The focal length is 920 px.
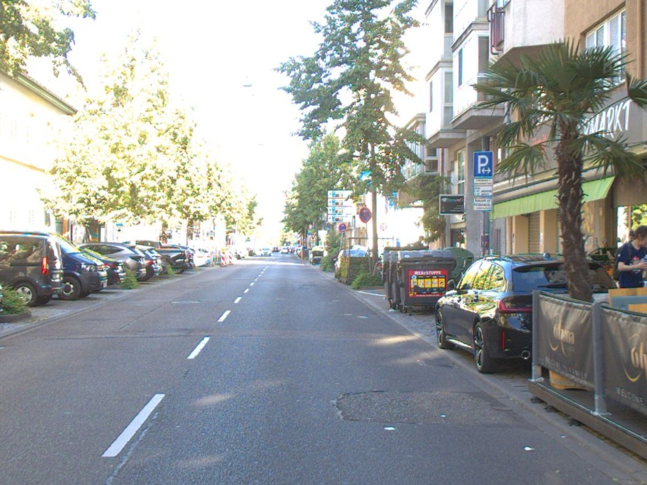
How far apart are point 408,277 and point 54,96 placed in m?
31.1

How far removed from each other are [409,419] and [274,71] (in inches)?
1147

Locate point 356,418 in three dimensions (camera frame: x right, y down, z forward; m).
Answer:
(0.30, 1.57, 8.65)

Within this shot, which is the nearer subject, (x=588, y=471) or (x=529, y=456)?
(x=588, y=471)

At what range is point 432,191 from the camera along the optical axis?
41.6m

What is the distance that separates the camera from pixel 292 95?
34.6 meters

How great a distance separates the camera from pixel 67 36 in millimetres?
21132

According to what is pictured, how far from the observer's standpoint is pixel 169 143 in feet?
148

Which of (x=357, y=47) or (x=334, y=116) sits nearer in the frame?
(x=334, y=116)

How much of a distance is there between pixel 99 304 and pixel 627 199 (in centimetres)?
1408

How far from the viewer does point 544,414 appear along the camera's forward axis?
9016 millimetres

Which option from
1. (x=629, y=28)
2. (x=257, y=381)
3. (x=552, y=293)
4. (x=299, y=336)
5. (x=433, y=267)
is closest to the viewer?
(x=552, y=293)

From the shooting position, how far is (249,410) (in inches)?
355

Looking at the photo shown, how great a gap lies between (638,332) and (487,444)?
4.92 feet

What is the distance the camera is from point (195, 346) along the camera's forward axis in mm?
14442

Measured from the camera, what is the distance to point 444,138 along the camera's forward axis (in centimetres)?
3808

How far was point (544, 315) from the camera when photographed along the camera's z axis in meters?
9.72

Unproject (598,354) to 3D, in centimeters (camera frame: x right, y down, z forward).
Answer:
(237, 92, 803)

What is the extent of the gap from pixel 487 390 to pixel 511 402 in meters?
0.98

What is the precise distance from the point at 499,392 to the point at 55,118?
1697 inches

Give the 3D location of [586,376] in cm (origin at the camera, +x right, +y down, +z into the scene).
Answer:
(236, 115, 835)

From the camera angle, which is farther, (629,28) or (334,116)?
(334,116)

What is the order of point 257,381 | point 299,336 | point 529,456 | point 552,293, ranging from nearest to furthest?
point 529,456 → point 552,293 → point 257,381 → point 299,336
